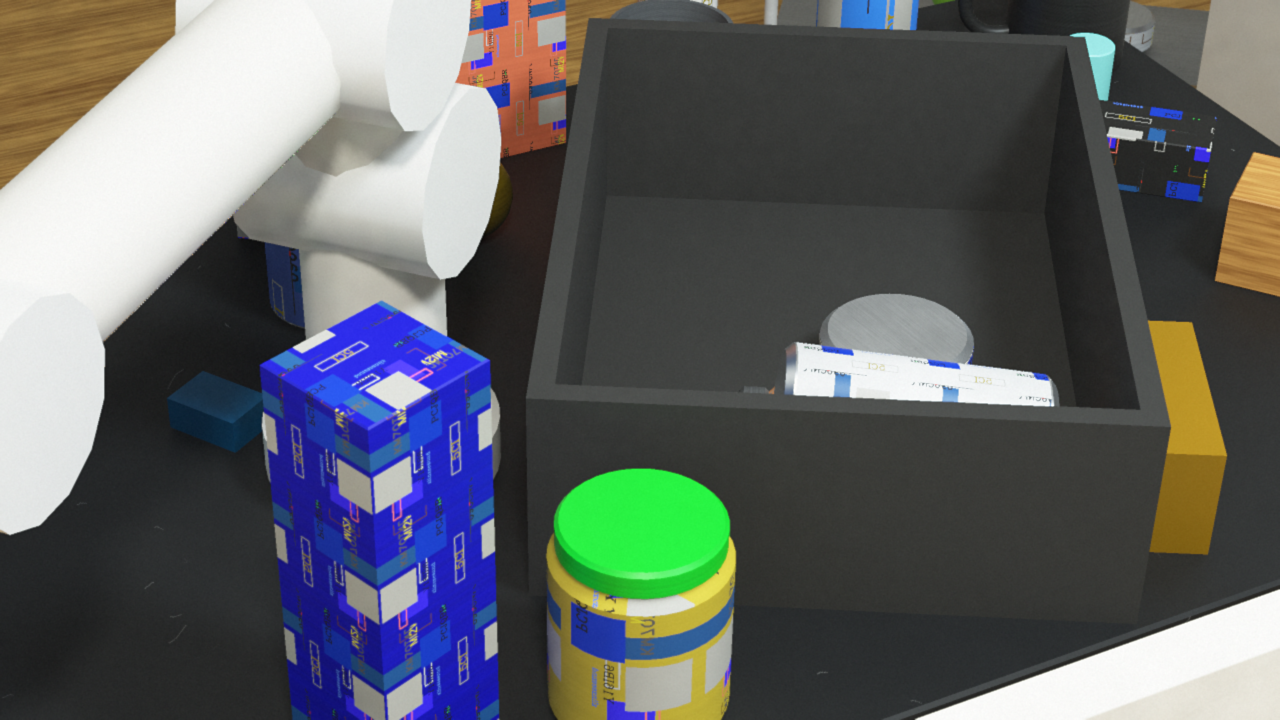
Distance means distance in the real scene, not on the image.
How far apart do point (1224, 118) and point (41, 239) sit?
3.023ft

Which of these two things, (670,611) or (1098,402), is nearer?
(670,611)

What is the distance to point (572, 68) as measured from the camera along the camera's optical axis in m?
3.29

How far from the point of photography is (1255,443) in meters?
1.29

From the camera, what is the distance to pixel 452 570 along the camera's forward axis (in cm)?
100.3

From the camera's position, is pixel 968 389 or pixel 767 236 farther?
pixel 767 236

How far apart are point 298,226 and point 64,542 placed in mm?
214

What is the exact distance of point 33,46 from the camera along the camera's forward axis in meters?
3.32

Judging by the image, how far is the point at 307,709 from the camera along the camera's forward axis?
1.05 meters

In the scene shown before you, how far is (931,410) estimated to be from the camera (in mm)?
1102

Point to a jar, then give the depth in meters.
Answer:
(640,600), 1.028 meters

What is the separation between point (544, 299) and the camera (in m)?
1.18

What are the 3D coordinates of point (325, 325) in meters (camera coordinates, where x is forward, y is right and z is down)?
(1.177, -0.157, -0.017)

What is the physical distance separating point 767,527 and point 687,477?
4.8 centimetres

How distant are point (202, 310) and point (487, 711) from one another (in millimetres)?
410

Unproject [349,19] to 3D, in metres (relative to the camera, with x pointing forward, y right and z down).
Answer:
(1.024, -0.126, -0.148)

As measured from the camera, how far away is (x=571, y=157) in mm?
1293

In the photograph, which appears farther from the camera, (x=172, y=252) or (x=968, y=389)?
(x=968, y=389)
